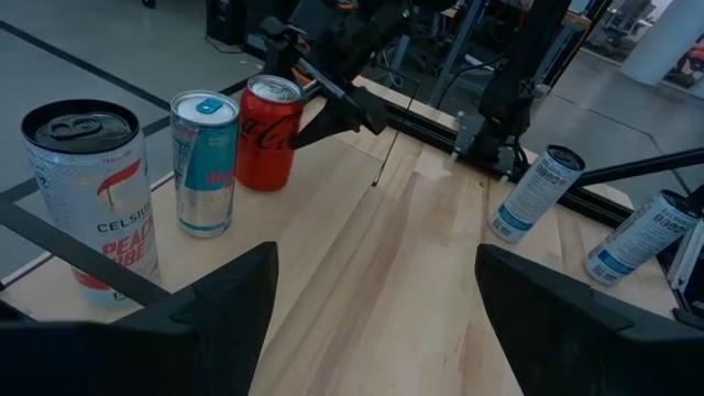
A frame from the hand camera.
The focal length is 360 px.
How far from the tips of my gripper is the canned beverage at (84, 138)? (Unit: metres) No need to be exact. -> 0.19 m
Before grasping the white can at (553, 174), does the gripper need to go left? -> No
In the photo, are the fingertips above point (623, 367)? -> Yes
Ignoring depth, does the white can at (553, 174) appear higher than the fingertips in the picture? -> Yes
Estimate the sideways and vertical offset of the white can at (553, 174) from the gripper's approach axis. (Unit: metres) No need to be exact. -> Right by 0.26 m, down by 0.07 m
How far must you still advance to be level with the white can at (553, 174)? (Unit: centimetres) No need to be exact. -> 36 cm
